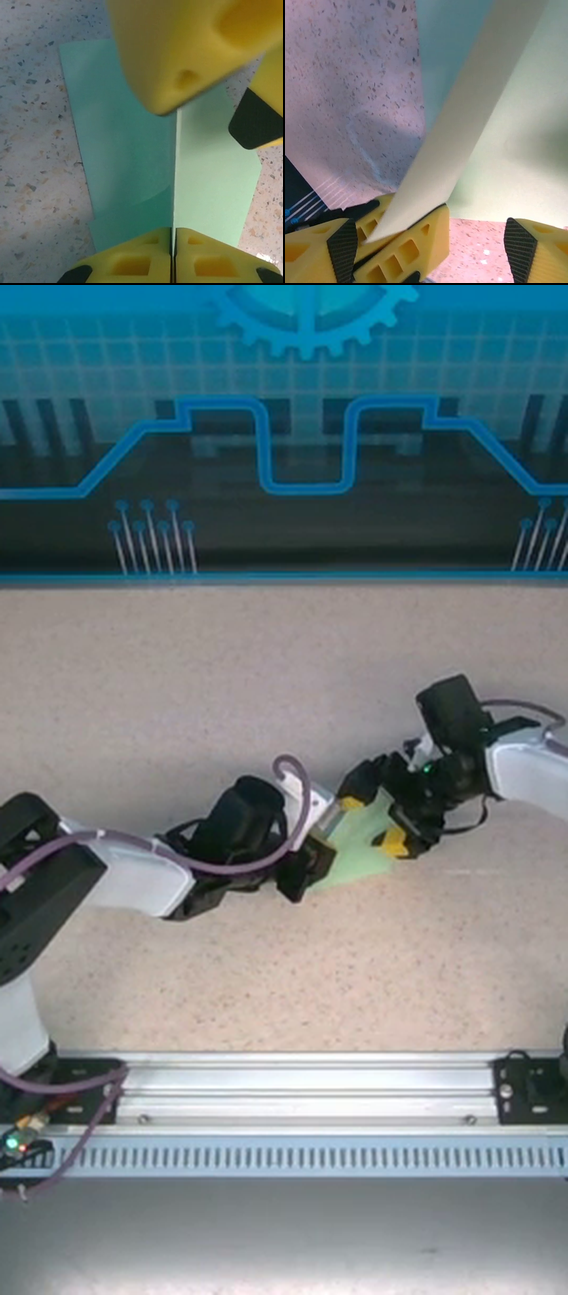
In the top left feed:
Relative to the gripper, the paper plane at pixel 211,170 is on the right.
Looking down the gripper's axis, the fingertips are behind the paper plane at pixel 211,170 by 4.7 centimetres.
